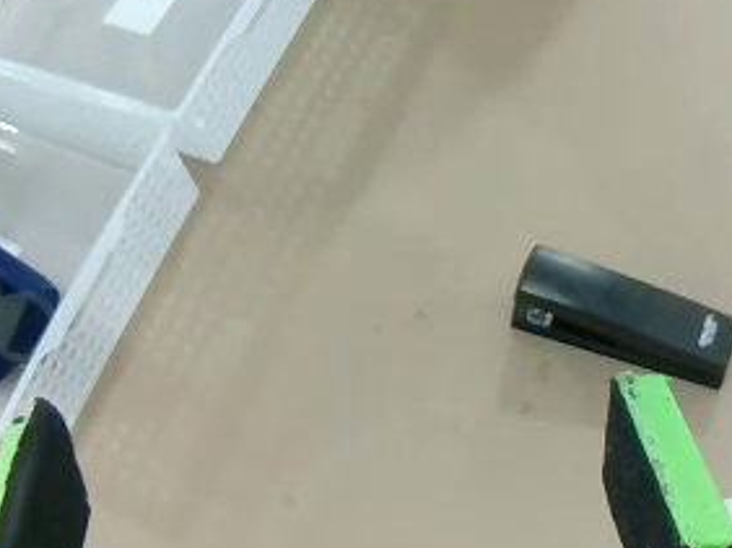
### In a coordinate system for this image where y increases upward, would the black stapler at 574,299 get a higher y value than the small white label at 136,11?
no

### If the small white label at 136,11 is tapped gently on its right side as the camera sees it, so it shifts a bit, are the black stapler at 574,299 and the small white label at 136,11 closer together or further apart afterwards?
further apart

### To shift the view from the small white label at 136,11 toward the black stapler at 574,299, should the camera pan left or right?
right

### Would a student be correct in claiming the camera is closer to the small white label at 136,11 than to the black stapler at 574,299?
no

